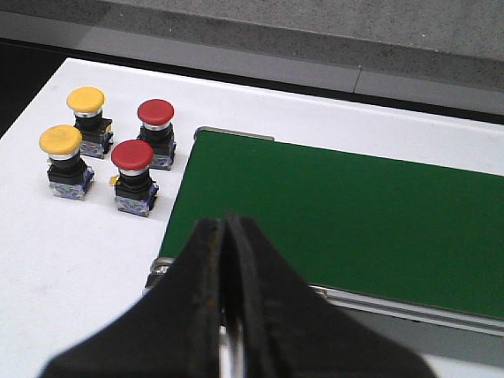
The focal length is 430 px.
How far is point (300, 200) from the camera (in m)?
0.382
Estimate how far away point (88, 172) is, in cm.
44.8
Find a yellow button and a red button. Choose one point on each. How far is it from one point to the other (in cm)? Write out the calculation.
Yellow button: pixel (61, 139), depth ≈ 40.6 cm
Red button: pixel (155, 112), depth ≈ 44.5 cm
Gap in the image plane ≈ 8.6 cm
Depth gap = 44.5 − 40.6 = 3.9 cm
Distance = √(gap in the image plane² + depth gap²) = √(8.6² + 3.9²) = 9.4 cm
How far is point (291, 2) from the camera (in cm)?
60.0
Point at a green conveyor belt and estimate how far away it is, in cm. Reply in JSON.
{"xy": [394, 230], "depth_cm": 36.4}
